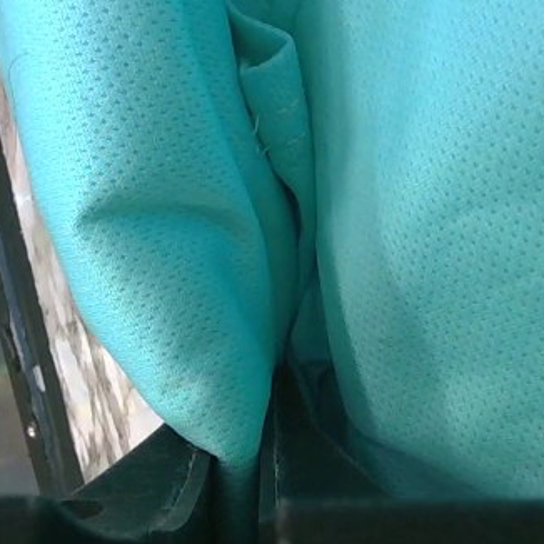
The horizontal offset in the image from the tool tip to the fabric at [523, 107] is 4.0 cm to the right.
In camera coordinates, the fabric at [523, 107] has a depth of 9.0 cm.
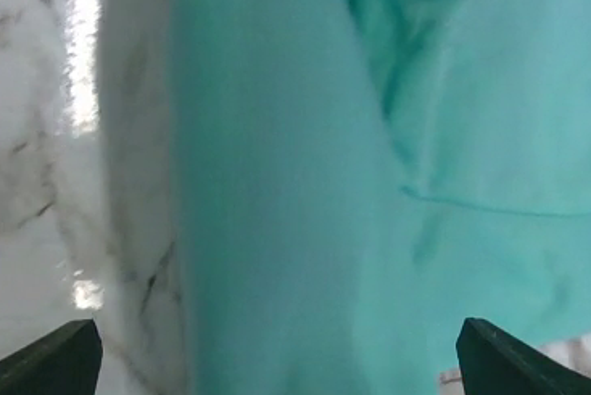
The horizontal offset in the image from the tool tip to the fabric at [432, 112] is 5.4 cm to the right.
In camera coordinates, the fabric at [432, 112] has a depth of 23.0 cm.
